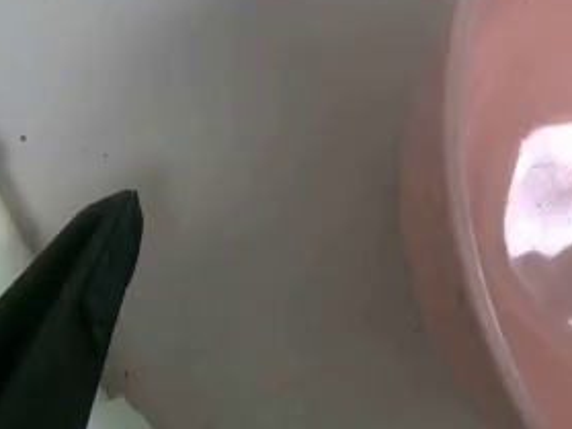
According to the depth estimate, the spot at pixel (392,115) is 7.2 inches from the camera.
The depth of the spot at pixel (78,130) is 6.6 inches.
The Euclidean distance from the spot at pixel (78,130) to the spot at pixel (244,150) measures 1.6 inches.
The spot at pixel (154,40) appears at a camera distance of 6.9 inches.
